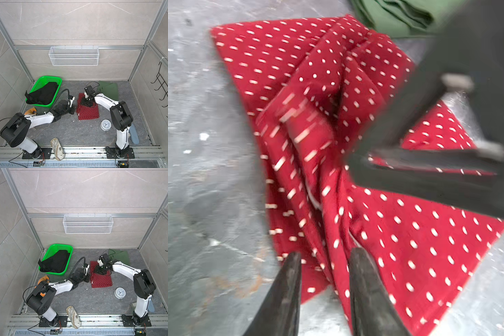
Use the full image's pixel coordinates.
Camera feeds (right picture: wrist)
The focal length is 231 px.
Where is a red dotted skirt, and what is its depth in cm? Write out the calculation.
Pixel: (408, 232)
Endpoints: (261, 21), (440, 320)
Apparent size = √((440 − 261)² + (320 − 21)²) = 348 px
Physical size ≈ 29.0 cm
Distance = focal length × physical size / apparent size = 231 × 29.0 / 348 = 19.2 cm
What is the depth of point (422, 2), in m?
0.326
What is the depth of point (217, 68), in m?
0.225
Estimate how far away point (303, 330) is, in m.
0.154
